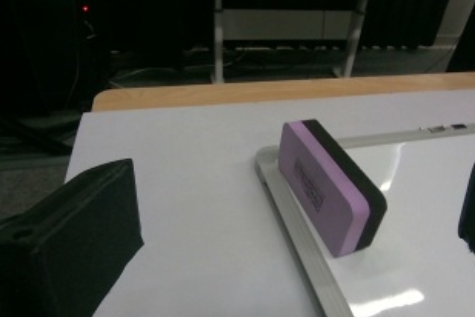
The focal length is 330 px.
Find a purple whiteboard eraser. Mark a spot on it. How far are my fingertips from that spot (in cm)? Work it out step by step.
Where the fingertips would meet: at (295, 182), depth ~ 11.4 cm
Purple whiteboard eraser: at (340, 199), depth ~ 21.5 cm
Forward = object depth - fingertip depth = 21.5 - 11.4 = 10.1 cm
Right of the fingertips ~ 3.7 cm
Down from the fingertips ~ 1.7 cm
Total distance = sqrt(forward**2 + right**2 + down**2) = sqrt(10.1**2 + 3.7**2 + 1.7**2) = 10.9 cm
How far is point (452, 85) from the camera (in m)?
0.566
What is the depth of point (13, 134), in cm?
112.7
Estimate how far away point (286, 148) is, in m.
0.281
